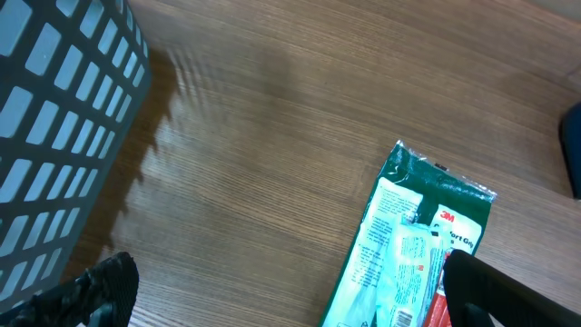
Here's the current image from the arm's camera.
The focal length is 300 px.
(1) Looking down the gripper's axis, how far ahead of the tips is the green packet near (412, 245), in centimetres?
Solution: Approximately 14.9 centimetres.
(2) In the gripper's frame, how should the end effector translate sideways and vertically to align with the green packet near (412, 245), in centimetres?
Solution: Move the gripper 11.7 centimetres right and 12.4 centimetres down.
